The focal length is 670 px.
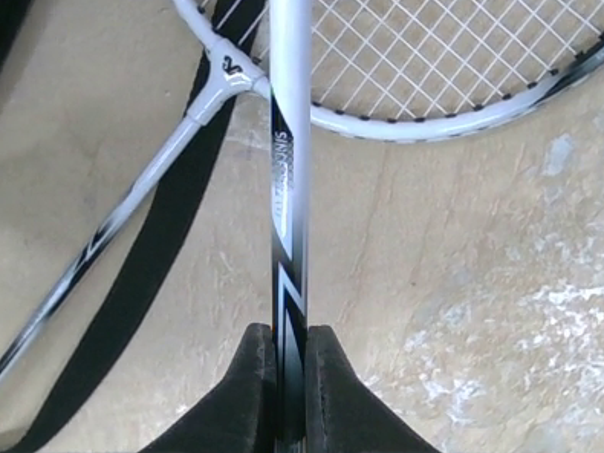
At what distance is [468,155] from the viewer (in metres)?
0.25

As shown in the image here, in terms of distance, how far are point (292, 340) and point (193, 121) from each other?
16.8cm

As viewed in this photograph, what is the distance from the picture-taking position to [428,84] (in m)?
0.25

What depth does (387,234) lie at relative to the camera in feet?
0.85

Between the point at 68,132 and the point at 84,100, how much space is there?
0.61 inches

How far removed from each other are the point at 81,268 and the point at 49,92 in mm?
75

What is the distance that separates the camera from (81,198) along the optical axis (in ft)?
0.93

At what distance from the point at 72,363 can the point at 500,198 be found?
0.20 metres

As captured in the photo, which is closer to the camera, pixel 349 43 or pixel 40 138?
pixel 349 43

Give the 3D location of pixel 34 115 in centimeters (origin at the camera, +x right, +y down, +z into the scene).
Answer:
(-11.3, -4.6, 28.2)

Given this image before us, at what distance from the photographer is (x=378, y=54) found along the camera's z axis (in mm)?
251

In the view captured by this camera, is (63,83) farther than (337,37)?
Yes

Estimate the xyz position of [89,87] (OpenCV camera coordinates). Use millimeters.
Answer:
(-87, -56, 275)

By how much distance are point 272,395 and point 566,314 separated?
183 millimetres

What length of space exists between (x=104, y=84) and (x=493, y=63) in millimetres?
152

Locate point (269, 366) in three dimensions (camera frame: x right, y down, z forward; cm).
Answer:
(-0.6, 2.4, 11.3)

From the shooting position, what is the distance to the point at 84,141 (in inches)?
10.98

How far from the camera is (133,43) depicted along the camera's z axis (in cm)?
26.9

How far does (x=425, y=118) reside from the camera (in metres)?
0.25

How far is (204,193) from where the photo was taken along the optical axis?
0.27m

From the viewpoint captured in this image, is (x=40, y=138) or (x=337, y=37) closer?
(x=337, y=37)
